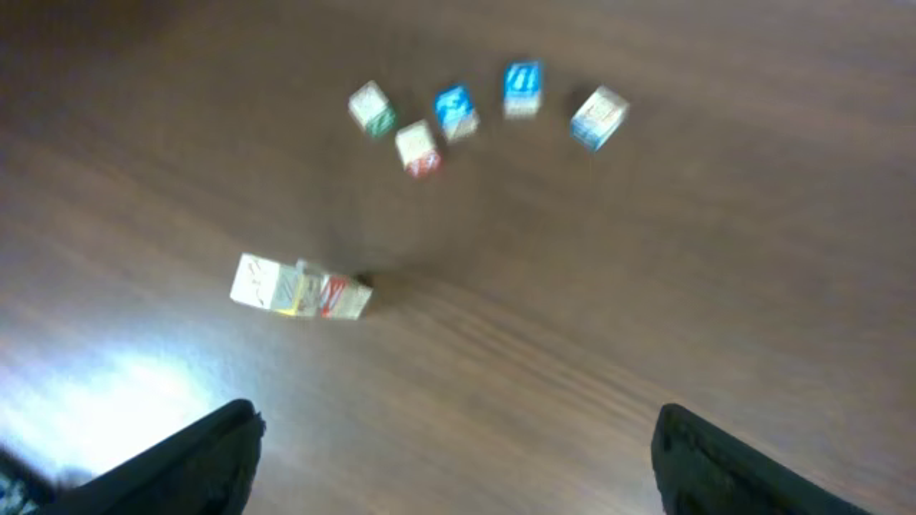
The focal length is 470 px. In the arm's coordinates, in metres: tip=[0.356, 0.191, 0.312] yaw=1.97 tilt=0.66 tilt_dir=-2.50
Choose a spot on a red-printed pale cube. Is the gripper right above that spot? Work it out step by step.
Red-printed pale cube: pixel (415, 142)
Going straight down, the gripper lands at: (524, 372)
Gap right in the image ≈ -0.093 m
Gap up in the image ≈ 0.206 m
Image right, in the arm's axes = (cos(yaw), sin(yaw)) = (cos(1.97), sin(1.97)) = (-0.389, 0.921)
Image up, in the arm's axes = (-sin(yaw), cos(yaw)) = (-0.921, -0.389)
Move = gap right * image right + gap up * image up = -0.093 * (-0.389, 0.921) + 0.206 * (-0.921, -0.389) = (-0.154, -0.166) m
Goal = tip + move = (0.356, 0.191) + (-0.154, -0.166) = (0.202, 0.025) m
Distance to move = sqrt((-0.154)^2 + (-0.166)^2) = 0.226 m
Lined up (within 0.02 m)? 0.226 >= 0.02, so no
